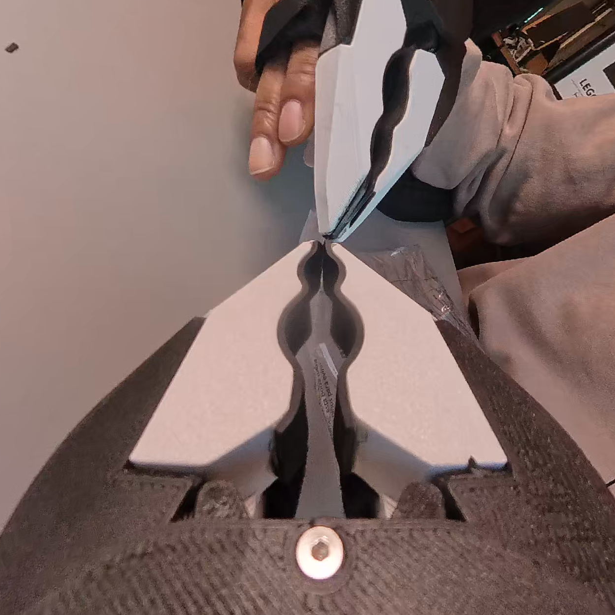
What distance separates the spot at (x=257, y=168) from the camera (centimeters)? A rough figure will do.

16 centimeters

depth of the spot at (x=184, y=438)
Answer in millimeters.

71 millimeters

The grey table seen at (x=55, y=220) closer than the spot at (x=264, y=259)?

Yep

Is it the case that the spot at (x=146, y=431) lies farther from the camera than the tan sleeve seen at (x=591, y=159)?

Nope

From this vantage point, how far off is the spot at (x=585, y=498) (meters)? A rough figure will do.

0.06 meters

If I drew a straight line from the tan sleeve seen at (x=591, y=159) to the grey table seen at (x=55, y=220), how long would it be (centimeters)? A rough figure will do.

42 centimeters

